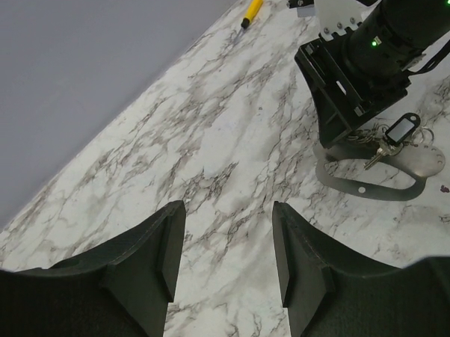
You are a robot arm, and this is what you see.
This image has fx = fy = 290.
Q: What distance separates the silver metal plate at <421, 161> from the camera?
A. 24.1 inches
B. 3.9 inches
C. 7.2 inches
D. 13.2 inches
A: D
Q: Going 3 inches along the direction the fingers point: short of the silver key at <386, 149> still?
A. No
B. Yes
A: B
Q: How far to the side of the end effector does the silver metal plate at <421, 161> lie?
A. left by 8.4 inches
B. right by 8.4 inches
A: B
